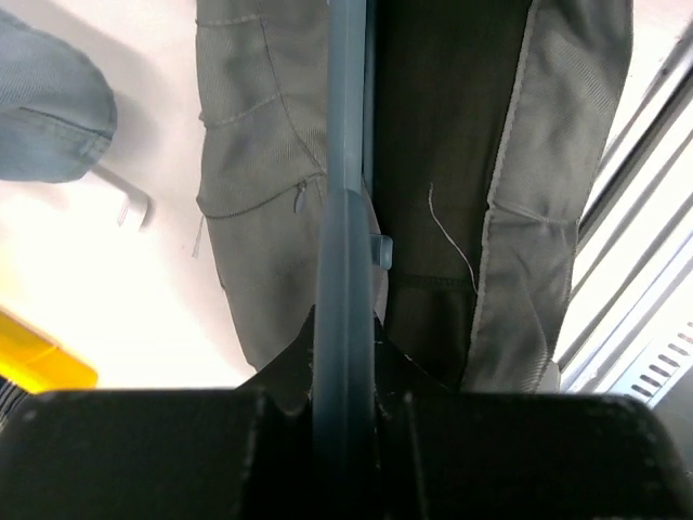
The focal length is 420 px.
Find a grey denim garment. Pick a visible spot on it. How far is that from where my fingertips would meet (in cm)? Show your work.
Where the fingertips would meet: pixel (342, 308), depth: about 14.9 cm
Grey denim garment: pixel (56, 98), depth: about 23.5 cm
Forward = object depth - fingertip depth = 23.5 - 14.9 = 8.6 cm
Right of the fingertips: about -16.0 cm
Down from the fingertips: about -10.6 cm
Total distance = sqrt(forward^2 + right^2 + down^2) = sqrt(8.6^2 + (-16.0)^2 + (-10.6)^2) = 21.0 cm
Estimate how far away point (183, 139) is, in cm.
36.5
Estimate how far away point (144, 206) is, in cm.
37.3
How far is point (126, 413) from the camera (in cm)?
3.3
